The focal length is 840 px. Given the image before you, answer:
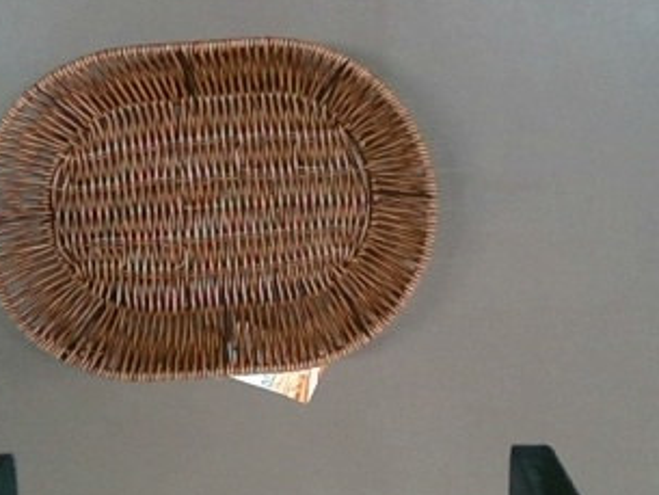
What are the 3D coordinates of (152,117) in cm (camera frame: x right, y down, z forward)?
(-12.0, -8.9, 56.3)

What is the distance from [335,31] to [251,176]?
0.115 meters

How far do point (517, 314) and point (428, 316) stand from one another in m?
0.064

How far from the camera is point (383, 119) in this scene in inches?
21.52

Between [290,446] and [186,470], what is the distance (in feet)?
0.254

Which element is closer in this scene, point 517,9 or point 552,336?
point 517,9

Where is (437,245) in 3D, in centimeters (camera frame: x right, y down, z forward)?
(7.6, -0.3, 59.9)

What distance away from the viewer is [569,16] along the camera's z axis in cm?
56.4

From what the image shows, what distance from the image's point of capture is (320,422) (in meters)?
0.624

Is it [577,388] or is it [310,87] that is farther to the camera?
[577,388]

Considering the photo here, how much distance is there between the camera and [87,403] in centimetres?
61.3

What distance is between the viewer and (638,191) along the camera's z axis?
593 mm

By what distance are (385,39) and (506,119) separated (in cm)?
10.2

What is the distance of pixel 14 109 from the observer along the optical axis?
1.734ft

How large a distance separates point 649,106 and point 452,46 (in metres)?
0.145

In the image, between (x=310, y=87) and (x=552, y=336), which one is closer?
(x=310, y=87)

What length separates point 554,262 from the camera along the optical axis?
0.604 meters

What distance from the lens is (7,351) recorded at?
1.975 feet

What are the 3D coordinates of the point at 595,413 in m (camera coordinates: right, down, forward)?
(0.194, 0.120, 0.631)

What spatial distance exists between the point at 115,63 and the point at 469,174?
25.2cm

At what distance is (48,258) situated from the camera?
1.882 ft
